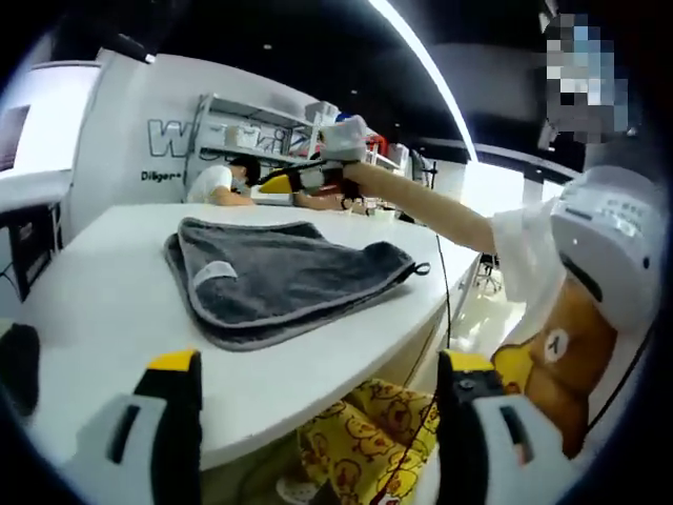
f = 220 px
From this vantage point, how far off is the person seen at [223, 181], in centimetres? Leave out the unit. 122.0
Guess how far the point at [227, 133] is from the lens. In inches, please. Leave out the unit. 84.3
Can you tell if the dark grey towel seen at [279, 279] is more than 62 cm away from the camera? no
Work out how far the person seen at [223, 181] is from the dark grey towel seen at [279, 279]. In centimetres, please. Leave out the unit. 121.6
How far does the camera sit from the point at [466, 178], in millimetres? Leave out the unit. 5570
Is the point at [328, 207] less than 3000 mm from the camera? yes
